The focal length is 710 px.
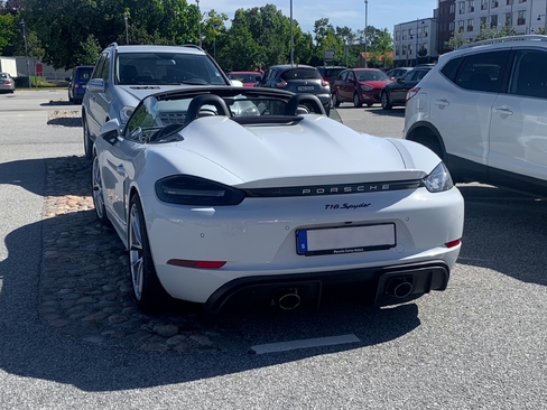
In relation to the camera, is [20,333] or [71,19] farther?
[71,19]

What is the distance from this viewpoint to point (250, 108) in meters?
5.70

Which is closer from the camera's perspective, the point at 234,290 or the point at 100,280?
the point at 234,290

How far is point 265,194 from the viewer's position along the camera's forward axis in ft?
12.0

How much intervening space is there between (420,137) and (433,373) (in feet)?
16.6

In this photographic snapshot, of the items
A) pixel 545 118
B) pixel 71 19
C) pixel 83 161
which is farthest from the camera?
pixel 71 19

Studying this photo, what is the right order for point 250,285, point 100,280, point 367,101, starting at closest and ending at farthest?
point 250,285 → point 100,280 → point 367,101

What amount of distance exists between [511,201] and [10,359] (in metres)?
6.01

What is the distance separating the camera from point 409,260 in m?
3.79

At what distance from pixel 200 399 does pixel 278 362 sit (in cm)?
55

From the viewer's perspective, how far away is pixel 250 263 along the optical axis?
3.62m

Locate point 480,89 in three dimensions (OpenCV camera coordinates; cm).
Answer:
(213, -119, 722)

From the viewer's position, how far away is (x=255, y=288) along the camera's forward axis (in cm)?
362

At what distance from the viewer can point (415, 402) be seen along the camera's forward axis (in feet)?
10.3

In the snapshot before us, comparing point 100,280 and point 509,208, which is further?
point 509,208

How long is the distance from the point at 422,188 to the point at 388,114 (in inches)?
826

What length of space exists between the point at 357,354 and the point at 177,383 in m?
0.95

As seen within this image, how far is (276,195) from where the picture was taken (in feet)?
12.0

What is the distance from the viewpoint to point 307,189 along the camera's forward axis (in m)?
3.69

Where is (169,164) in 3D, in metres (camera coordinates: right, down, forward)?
(-0.58, -0.23, 3.93)

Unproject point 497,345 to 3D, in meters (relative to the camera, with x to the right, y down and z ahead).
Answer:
(1.20, 0.76, 3.77)

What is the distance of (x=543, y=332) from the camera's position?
396 cm

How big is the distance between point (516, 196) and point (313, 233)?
535cm
